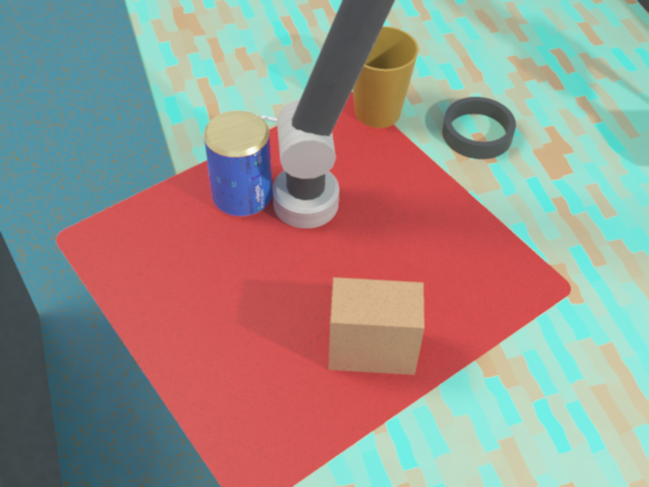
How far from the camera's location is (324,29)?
1224 mm

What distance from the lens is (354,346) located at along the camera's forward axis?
831mm

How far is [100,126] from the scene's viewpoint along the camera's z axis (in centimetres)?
216.7

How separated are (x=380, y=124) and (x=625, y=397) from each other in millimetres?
457

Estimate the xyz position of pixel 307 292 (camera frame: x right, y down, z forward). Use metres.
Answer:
(-0.020, 0.055, 0.932)

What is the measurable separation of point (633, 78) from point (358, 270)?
0.52 meters

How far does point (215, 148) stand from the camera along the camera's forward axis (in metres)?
0.92

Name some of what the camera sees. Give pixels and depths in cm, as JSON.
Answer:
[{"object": "cup", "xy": [385, 84], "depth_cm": 102.6}, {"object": "can", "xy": [238, 162], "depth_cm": 92.1}]

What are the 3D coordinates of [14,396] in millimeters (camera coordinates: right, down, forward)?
(-494, 243, 1324)

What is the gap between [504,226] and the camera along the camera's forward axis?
99.6 centimetres

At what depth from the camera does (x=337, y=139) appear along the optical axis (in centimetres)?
108.3

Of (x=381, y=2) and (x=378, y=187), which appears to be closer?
(x=381, y=2)

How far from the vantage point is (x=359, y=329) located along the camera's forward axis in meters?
0.81

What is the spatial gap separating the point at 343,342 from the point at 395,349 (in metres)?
0.05

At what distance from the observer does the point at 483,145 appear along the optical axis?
1046mm

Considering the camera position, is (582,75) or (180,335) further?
(582,75)

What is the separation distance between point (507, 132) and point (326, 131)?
11.42 inches

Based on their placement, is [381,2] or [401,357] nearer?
[381,2]
